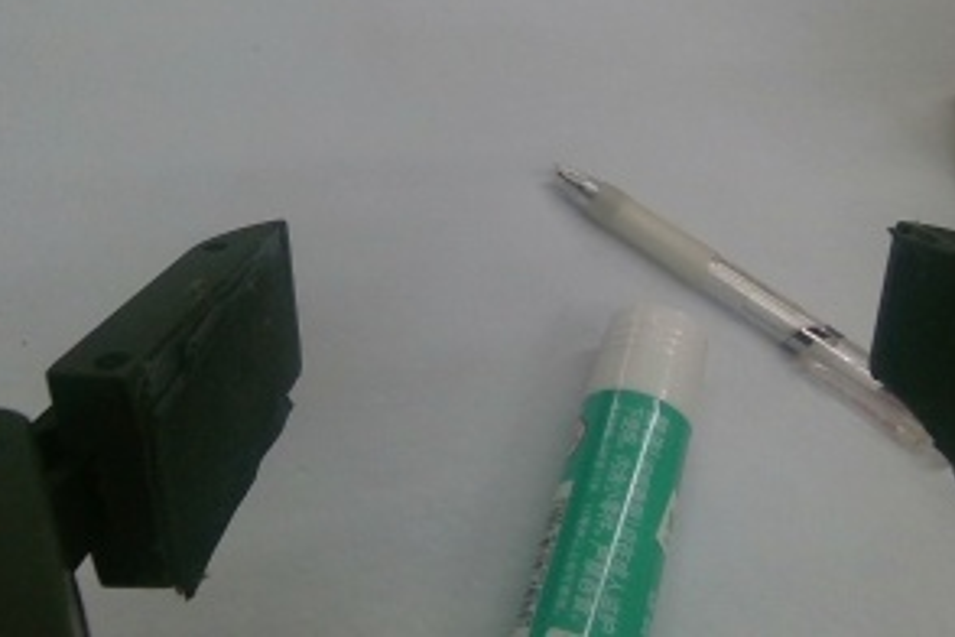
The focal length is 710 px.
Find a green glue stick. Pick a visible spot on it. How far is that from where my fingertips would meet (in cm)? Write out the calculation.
Where the fingertips would meet: pixel (577, 287), depth ~ 11.2 cm
Green glue stick: pixel (602, 554), depth ~ 13.2 cm
Ahead = object depth - fingertip depth = 13.2 - 11.2 = 2.0 cm
Right of the fingertips ~ 0.7 cm
Down from the fingertips ~ 5.2 cm
Distance = sqrt(ahead**2 + right**2 + down**2) = sqrt(2.0**2 + 0.7**2 + 5.2**2) = 5.6 cm
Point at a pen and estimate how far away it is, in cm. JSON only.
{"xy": [829, 355], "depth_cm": 19.6}
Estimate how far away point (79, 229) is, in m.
0.17
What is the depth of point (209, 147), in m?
0.19
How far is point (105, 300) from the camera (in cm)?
16.1
